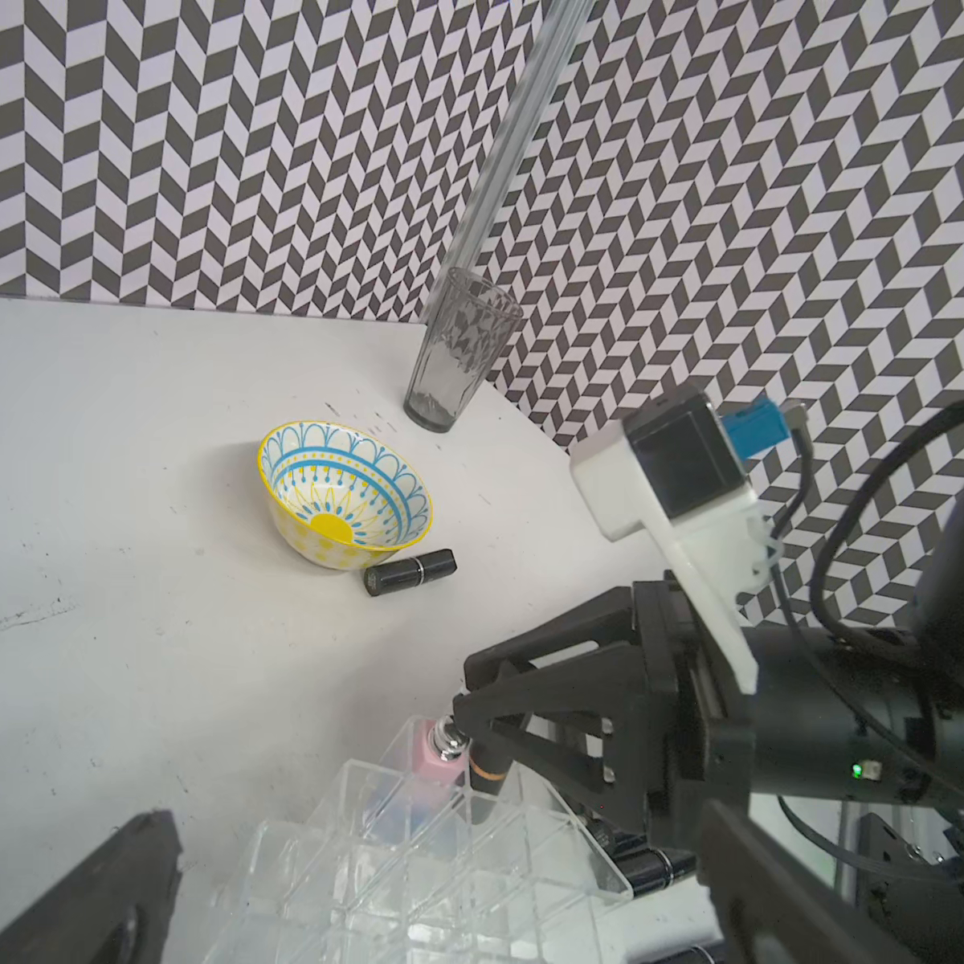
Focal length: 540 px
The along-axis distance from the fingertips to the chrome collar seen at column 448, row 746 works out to 4.1 in.
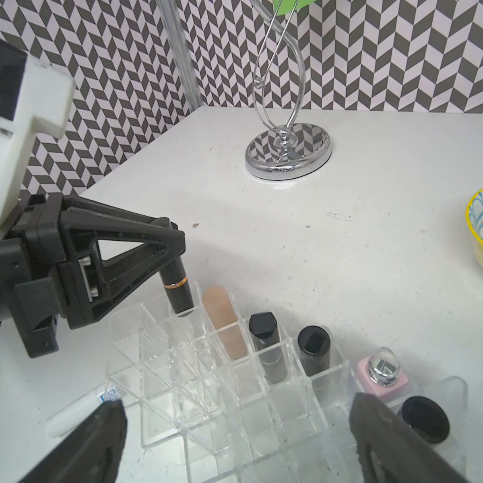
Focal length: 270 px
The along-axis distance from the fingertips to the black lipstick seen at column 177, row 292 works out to 4.8 in.
